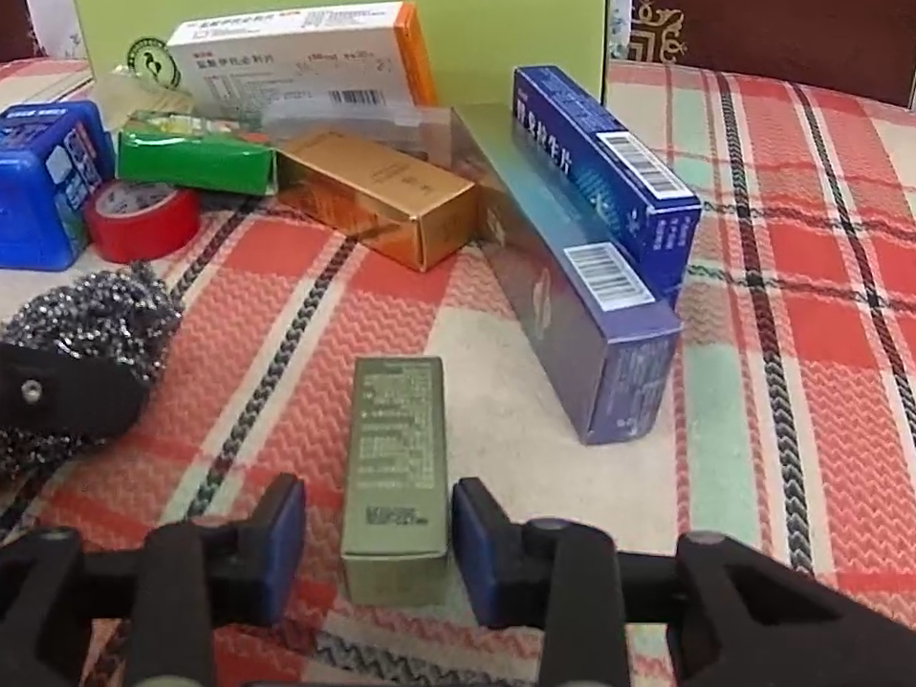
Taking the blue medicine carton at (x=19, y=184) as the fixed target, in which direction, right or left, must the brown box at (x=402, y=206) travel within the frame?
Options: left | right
left
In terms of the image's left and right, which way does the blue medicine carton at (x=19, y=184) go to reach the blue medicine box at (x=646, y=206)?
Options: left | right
right
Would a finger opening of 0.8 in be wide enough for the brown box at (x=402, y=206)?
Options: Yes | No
No
